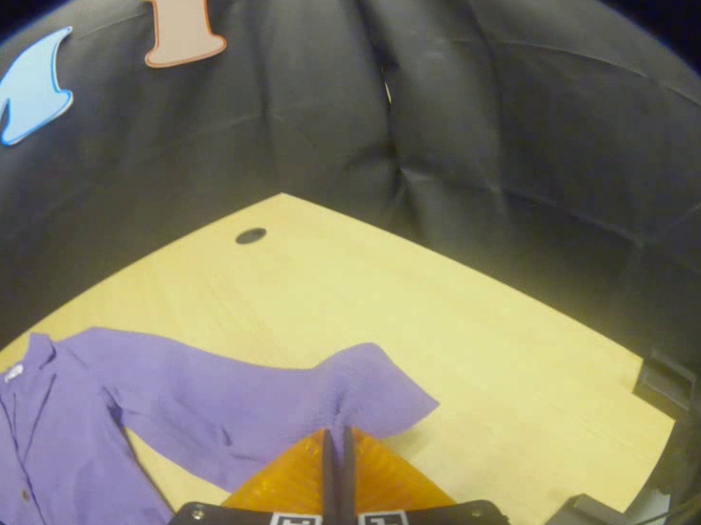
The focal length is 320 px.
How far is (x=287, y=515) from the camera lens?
0.05 meters

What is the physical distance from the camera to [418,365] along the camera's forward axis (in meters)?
0.22

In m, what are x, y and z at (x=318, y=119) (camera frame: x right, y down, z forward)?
(-0.058, -0.320, 0.538)

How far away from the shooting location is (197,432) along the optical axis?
175mm

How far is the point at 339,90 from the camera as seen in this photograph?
0.52m

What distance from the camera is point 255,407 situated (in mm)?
195

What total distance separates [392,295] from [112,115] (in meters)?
0.54

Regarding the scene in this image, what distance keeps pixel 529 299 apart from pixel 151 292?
1.507ft

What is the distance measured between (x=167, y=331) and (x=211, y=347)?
7.2 cm

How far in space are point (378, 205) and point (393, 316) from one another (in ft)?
1.42

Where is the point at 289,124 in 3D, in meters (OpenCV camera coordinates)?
(-0.112, -0.306, 0.534)

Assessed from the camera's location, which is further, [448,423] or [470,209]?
[470,209]

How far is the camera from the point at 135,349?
251 mm

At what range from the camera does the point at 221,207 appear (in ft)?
1.82

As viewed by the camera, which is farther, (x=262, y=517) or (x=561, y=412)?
(x=561, y=412)

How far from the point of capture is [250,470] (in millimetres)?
150

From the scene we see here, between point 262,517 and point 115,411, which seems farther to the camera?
point 115,411
